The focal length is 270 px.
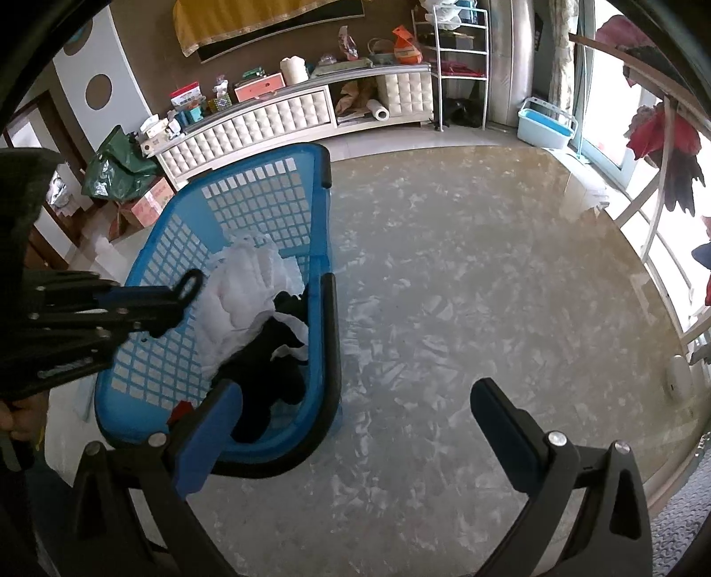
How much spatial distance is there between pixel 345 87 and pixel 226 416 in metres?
1.789

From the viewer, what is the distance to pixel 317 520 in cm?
17.2

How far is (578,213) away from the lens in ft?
0.995

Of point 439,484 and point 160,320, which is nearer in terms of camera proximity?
point 160,320

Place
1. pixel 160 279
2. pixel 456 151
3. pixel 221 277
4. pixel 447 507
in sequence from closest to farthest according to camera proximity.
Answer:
pixel 447 507
pixel 160 279
pixel 221 277
pixel 456 151

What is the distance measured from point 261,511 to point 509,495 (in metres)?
0.216

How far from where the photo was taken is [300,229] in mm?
302

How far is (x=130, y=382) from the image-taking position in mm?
143

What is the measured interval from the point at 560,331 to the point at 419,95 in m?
1.564

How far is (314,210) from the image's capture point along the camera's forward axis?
0.547 feet

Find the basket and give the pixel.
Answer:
[268, 157]

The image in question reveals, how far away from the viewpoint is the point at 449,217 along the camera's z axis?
0.325m

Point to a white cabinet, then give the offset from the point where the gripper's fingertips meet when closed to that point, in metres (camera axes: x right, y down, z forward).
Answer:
(267,120), offset (-0.509, -1.059, 1.070)

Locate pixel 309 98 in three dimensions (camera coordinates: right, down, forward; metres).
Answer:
(-0.264, -1.108, 1.142)

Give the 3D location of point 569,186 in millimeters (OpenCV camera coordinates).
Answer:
(372, -207, 338)

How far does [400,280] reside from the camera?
28.2cm

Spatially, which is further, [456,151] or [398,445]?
[456,151]

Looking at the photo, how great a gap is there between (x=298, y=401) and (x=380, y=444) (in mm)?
86

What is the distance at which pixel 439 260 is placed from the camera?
0.951 feet
